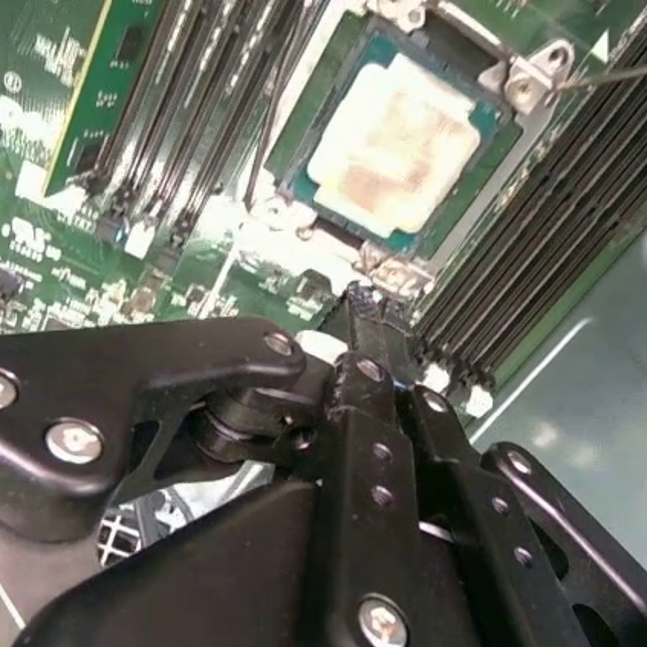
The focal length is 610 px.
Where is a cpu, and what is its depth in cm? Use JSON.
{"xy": [393, 141], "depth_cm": 18.4}
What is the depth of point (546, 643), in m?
0.07
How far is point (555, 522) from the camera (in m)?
0.11
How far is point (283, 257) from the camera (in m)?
0.20
